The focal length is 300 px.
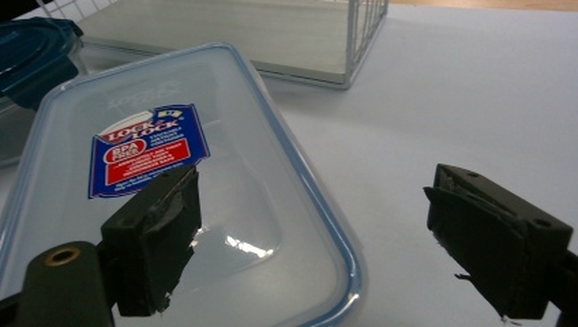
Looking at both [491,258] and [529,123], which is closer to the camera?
[491,258]

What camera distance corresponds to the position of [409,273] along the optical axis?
158 millimetres

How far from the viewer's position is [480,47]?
0.296 m

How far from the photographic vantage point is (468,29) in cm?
32.0

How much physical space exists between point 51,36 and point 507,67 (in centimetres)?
39.8

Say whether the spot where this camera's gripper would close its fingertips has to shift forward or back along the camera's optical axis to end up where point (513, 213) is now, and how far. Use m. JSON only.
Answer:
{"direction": "back", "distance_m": 0.046}

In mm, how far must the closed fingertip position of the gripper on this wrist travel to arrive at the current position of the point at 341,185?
93

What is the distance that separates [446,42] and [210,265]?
0.309 metres

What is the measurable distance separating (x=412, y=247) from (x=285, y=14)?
1.001 feet

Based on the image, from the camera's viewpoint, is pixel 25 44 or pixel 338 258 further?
pixel 25 44

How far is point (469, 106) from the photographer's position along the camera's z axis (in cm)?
24.0

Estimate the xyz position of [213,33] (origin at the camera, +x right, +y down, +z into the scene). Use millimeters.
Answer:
(-87, -150, 340)

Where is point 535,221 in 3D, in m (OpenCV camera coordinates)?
(0.053, 0.013, 0.063)

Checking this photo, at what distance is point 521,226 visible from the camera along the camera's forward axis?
0.063m

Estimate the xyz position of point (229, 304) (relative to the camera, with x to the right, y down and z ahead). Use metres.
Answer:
(-0.031, 0.075, 0.157)

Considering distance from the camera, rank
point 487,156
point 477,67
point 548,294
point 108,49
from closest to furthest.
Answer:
1. point 548,294
2. point 487,156
3. point 477,67
4. point 108,49

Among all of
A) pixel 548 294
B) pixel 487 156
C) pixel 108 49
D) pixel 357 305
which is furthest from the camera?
pixel 108 49

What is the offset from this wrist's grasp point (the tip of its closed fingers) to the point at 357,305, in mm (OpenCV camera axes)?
(26, 66, 37)

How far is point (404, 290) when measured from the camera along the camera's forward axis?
0.153 metres

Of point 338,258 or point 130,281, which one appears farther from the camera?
point 338,258

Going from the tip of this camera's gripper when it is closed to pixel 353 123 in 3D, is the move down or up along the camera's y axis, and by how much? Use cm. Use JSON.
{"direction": "up", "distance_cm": 3.9}

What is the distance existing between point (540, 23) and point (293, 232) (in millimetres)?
351

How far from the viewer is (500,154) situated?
0.205 metres

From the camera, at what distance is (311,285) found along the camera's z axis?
159 millimetres

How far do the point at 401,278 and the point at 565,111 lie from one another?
19.7 cm

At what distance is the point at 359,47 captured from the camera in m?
0.280

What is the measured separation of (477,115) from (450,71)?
6.1 centimetres
